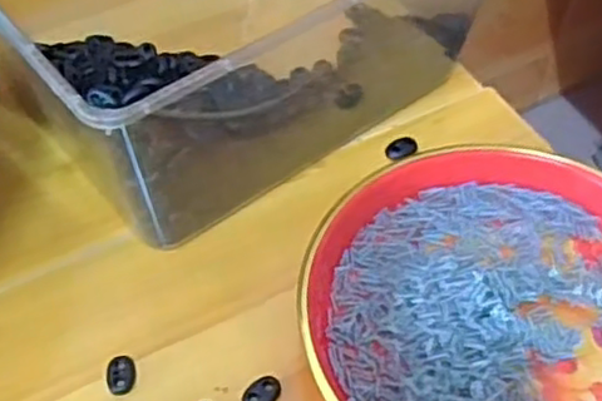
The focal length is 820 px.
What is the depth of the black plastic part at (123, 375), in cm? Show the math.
Opposite edges: (121, 355), (121, 395)
Actual span ≈ 2.2 cm
Span in the image = 395 − 355 = 40 px
Depth = focal length × actual span ÷ span in the image = 820 × 2.2 ÷ 40 = 45.1 cm
